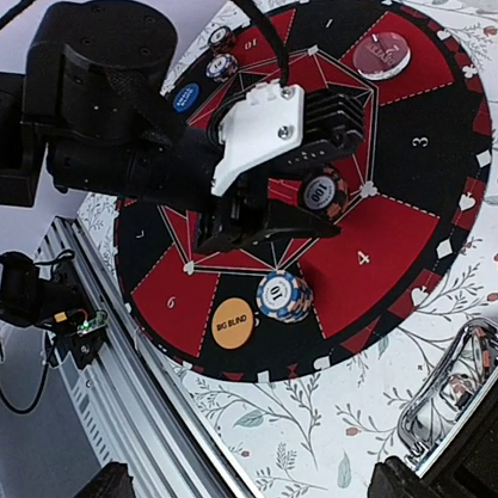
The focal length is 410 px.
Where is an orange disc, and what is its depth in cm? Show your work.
Pixel: (233, 323)
Endpoints: (232, 297), (232, 349)
Size in pixels = 349 − 297 = 52 px
Physical size ≈ 4.9 cm
Distance from the camera = focal length × physical size ÷ size in pixels = 410 × 4.9 ÷ 52 = 38.6 cm
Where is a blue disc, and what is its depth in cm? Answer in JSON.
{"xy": [188, 96], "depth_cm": 53.4}
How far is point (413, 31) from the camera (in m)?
0.345
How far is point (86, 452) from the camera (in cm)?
47.4
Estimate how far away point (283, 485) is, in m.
0.313
